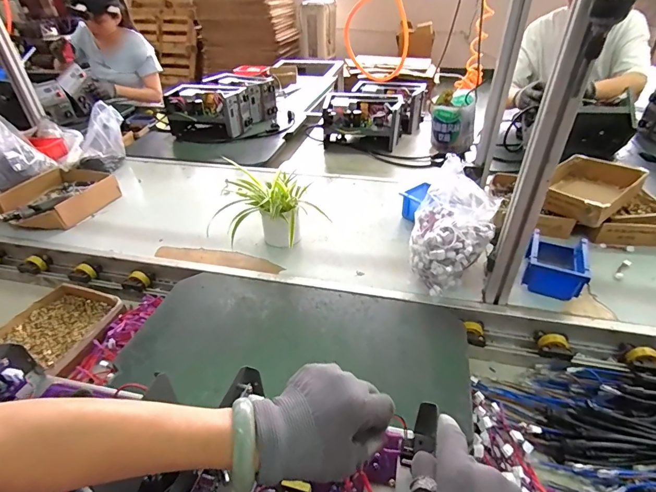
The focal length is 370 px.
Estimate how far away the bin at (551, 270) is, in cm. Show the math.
Edges: (526, 262), (590, 273)
Actual span ≈ 13.4 cm
Span in pixels = √((590 - 526)² + (273 - 262)²) = 65 px
Distance from the camera = focal length · actual span / span in pixels = 370 · 13.4 / 65 = 76.3 cm
